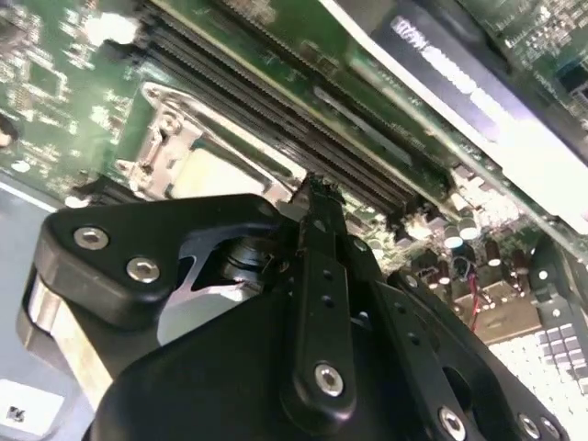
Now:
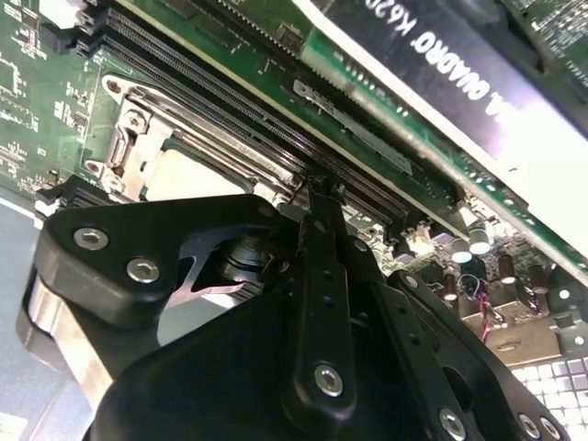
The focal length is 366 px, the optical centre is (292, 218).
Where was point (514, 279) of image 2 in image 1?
[499, 262]
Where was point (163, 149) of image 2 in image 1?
[191, 148]
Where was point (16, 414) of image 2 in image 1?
[56, 392]
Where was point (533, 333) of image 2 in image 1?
[517, 310]
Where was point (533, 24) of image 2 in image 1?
[506, 42]
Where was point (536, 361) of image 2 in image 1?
[520, 333]
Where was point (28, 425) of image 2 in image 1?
[64, 403]
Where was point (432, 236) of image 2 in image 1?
[428, 221]
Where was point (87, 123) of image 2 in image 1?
[122, 126]
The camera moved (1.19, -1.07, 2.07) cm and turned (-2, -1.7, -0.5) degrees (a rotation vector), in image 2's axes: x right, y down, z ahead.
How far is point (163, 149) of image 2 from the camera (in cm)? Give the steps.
Same point in image 1: (191, 148)
Lens distortion: small
Corrected for the turn = (191, 148) rotated by (2, 1.7, 0.5) degrees = (203, 134)
Disparity in x = 203 - 163 = 40 px
Pixels from centre = 203 - 292 = -89 px
Depth = (focal length * move right - pixels from centre * move ahead) / disparity = (366 * 1.19 - (-89) * 2.07) / 40 = (435.54 - (-184.23)) / 40 = 619.77 / 40 = 15.5 cm
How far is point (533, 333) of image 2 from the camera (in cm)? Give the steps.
Same point in image 1: (517, 310)
Lens distortion: small
Corrected for the turn = (517, 310) rotated by (2, 1.7, 0.5) degrees = (530, 300)
Disparity in y = 300 - 333 = -33 px
Pixels from centre = 300 - 218 = 82 px
Depth = (focal length * move down - pixels from centre * move ahead) / disparity = (366 * (-1.07) - 82 * 2.07) / (-33) = (-391.62 - 169.74) / (-33) = -561.36 / (-33) = 17.0 cm
